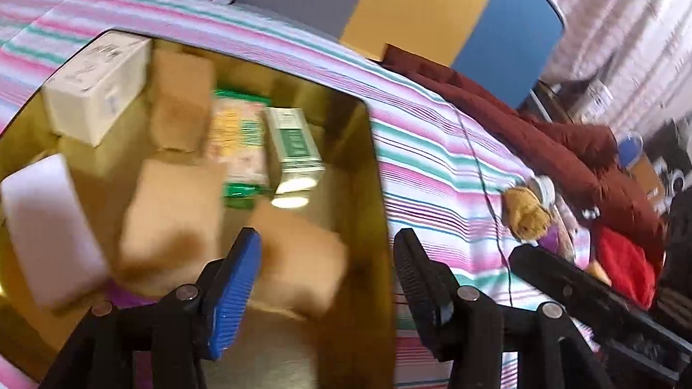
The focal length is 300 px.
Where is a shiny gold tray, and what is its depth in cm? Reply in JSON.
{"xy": [293, 381], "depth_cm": 14.9}
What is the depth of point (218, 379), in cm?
13.3
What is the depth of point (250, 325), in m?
0.165
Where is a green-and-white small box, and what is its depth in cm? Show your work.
Pixel: (296, 168)
Opposite edges: (268, 151), (316, 149)
Apparent size = √((316 − 268)² + (151 − 149)²) = 48 px
Real size ≈ 3.9 cm
Depth = focal length × real size / apparent size = 300 × 3.9 / 48 = 24.4 cm
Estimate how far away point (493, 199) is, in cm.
34.8
